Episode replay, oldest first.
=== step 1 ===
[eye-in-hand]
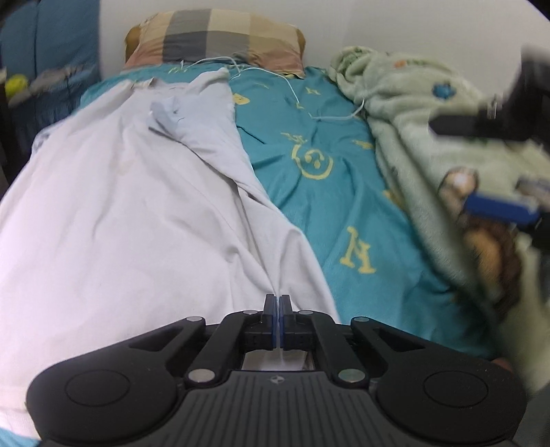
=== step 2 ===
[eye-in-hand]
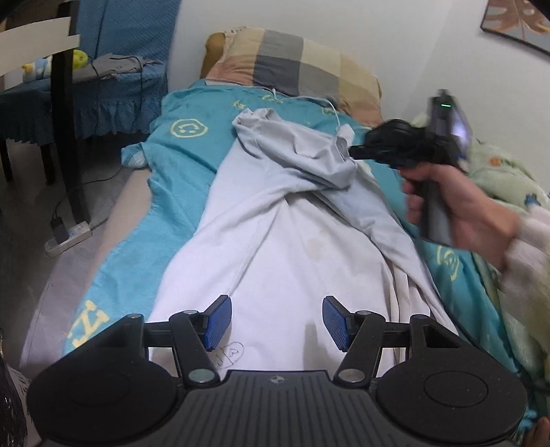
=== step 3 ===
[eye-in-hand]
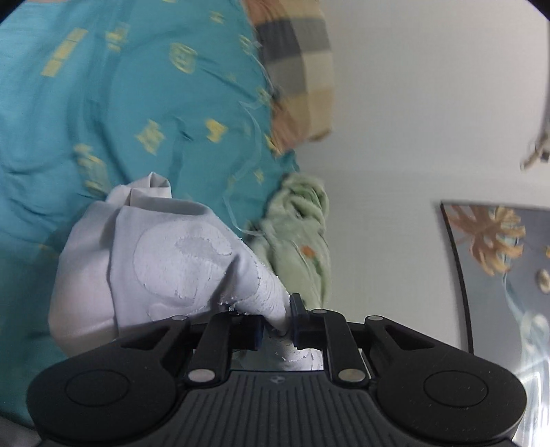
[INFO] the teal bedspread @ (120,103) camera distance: 32.0 centimeters.
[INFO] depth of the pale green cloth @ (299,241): 77.9 centimeters.
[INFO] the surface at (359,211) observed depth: 132.3 centimeters.
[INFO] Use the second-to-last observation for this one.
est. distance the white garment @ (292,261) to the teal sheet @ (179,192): 17.8 centimeters.
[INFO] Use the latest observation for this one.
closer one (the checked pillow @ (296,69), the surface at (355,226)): The checked pillow @ (296,69).
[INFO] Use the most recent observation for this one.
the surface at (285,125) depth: 106.0 centimeters.
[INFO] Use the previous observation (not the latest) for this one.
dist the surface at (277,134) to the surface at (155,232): 32.4 centimeters.
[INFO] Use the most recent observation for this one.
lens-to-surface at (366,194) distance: 139.5 centimeters.
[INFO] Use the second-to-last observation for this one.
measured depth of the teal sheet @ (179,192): 32.4 centimeters.
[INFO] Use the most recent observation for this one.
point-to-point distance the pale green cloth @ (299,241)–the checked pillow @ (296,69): 75.3 centimeters.
